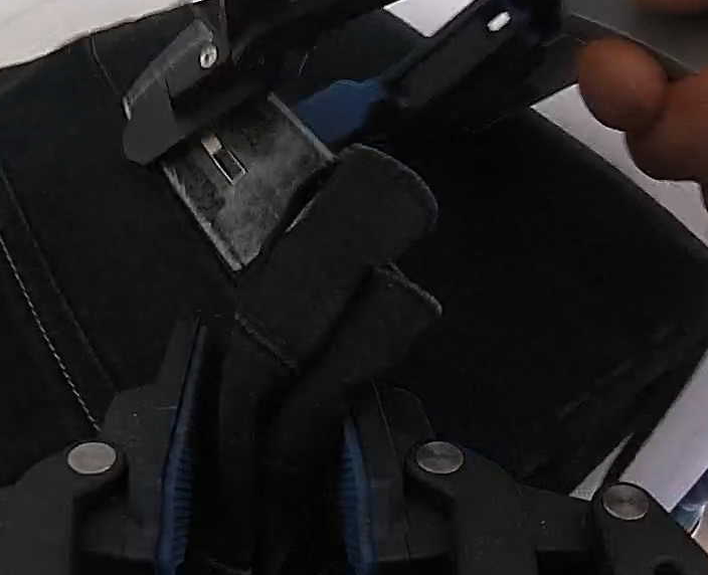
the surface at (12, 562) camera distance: 56 millimetres
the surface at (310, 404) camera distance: 91 millimetres
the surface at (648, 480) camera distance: 172 millimetres
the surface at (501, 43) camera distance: 173 millimetres
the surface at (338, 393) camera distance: 90 millimetres
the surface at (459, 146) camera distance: 219 millimetres
